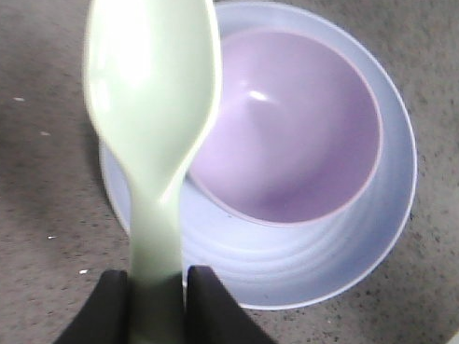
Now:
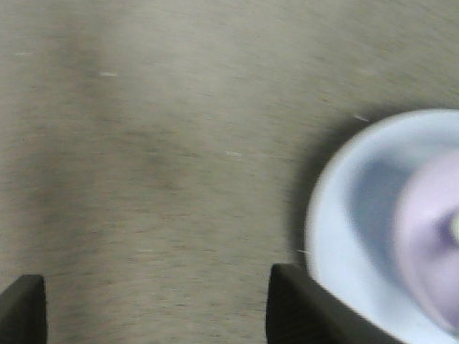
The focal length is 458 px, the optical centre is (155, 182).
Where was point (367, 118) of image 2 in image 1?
hidden
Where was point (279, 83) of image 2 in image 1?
[44, 8]
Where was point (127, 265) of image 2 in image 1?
out of view
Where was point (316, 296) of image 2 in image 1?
on the gripper
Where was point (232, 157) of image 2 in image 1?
[13, 99]
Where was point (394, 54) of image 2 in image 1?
out of view
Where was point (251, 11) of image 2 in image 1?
out of view
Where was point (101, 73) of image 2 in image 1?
out of view
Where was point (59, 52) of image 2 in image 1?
out of view
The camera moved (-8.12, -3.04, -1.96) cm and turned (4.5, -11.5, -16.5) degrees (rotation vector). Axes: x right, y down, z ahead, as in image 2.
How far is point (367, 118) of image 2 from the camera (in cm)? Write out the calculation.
Same point in image 1: hidden, so can't triangulate
Depth by eye ≈ 38.1 cm
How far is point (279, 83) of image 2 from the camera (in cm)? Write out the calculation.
Same point in image 1: (44, 8)
Lens distortion: small
Without the rotation = (44, 8) rotated by (-4.5, 11.5, 16.5) degrees = (185, 40)
Shift in x = 185 - 279 = -94 px
Pixels from centre = 185 - 155 = 30 px
Depth = (focal length * move right - pixels from centre * move ahead) / shift = (458 * (-8.12) - 30 * (-1.96)) / (-94) = (-3718.96 - (-58.8)) / (-94) = -3660.16 / (-94) = 38.9 cm
